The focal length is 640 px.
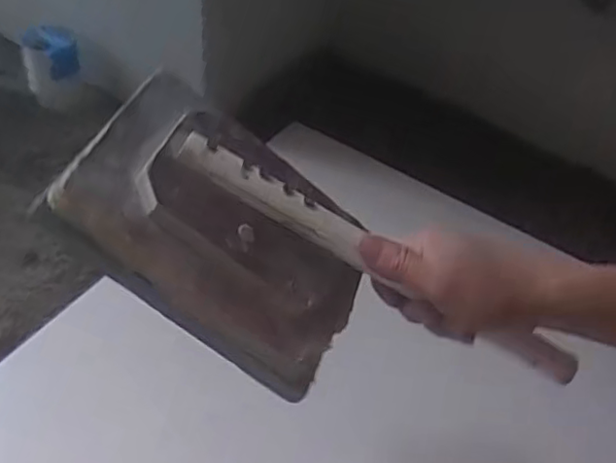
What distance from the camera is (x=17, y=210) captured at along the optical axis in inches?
34.47

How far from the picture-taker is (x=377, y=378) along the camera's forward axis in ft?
2.282

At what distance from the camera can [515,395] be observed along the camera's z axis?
694 mm

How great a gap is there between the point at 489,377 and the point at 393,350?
0.110 m

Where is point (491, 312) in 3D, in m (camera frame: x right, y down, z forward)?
(0.125, 0.056, 0.441)

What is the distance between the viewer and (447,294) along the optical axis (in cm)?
44.0

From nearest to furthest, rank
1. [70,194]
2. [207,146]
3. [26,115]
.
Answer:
[70,194] < [207,146] < [26,115]

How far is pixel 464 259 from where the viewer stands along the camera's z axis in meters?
0.438

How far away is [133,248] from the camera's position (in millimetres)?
404

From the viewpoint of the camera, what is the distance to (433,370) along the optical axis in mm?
700

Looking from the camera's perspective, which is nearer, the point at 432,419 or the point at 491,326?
the point at 491,326

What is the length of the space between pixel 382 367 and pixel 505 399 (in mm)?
138

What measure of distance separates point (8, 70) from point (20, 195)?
17.30 inches

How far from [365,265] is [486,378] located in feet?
1.064

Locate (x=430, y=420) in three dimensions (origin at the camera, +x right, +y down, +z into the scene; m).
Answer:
(0.133, 0.205, 0.699)

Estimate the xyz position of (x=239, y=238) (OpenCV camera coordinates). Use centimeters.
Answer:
(-4.6, 0.5, 42.9)

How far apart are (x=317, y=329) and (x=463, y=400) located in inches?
12.44

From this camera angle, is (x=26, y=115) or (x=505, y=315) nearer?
(x=505, y=315)

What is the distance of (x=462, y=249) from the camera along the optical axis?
1.444 ft

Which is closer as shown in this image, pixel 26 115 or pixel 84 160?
pixel 84 160

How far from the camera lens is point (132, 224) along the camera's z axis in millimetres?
403

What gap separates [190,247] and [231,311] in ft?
0.166

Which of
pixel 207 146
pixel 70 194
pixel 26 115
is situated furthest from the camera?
pixel 26 115
